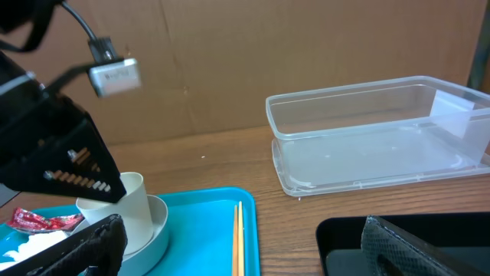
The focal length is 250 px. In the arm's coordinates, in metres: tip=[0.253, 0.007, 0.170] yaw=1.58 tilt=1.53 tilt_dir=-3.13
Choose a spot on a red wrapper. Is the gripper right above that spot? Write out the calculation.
Red wrapper: pixel (37, 221)
Spot straight below the gripper: below the picture
Error right in the picture ~ -0.338 m
Error up in the picture ~ 0.204 m
Picture right, in the arm's axes = (cos(yaw), sin(yaw)) = (cos(1.58), sin(1.58)) = (-0.009, 1.000)
Picture up, in the arm's axes = (-sin(yaw), cos(yaw)) = (-1.000, -0.009)
Move = error right * picture right + error up * picture up = -0.338 * (-0.009, 1.000) + 0.204 * (-1.000, -0.009) = (-0.201, -0.340) m
Target = tip + move = (0.253, 0.007) + (-0.201, -0.340) = (0.052, -0.333) m
Length of the move = sqrt((-0.201)**2 + (-0.340)**2) = 0.395 m
Lined up (within 0.02 m)? 0.395 >= 0.02, so no
